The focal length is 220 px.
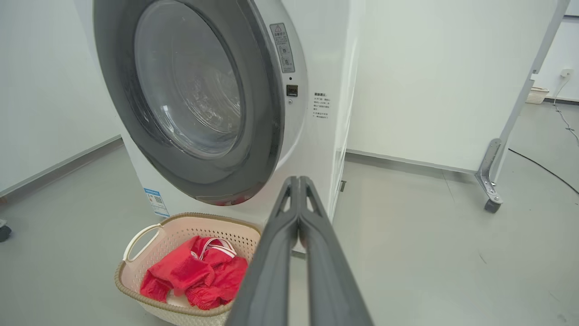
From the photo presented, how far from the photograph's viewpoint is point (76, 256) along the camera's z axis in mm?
622

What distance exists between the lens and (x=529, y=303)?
0.500 m

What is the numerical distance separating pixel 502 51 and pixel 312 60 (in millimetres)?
726

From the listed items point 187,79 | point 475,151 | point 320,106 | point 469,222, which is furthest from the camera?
point 475,151

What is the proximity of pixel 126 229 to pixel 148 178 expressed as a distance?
0.734 ft

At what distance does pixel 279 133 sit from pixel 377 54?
66.6 cm

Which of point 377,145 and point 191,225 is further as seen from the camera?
point 377,145

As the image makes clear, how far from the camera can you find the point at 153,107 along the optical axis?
1.681 ft

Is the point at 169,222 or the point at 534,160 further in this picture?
the point at 534,160

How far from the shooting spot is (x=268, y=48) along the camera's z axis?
283mm

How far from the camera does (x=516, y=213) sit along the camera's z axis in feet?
2.540

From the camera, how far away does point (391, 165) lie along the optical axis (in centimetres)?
105.6

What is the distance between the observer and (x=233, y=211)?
0.590 meters

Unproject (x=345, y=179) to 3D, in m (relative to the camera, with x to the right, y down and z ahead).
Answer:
(0.249, 0.076, 0.958)

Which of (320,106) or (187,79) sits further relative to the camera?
(187,79)

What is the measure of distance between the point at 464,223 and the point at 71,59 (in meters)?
1.679

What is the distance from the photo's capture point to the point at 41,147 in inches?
34.84

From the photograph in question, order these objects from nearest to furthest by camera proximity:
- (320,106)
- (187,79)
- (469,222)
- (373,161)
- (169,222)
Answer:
(320,106)
(187,79)
(169,222)
(469,222)
(373,161)

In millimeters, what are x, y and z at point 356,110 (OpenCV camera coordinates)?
(286, -212, 930)

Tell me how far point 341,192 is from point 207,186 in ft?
1.818

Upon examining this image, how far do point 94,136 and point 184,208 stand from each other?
2.750 feet

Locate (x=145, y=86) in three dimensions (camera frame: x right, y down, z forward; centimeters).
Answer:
(-31.7, -16.6, 49.5)

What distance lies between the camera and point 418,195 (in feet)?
2.840
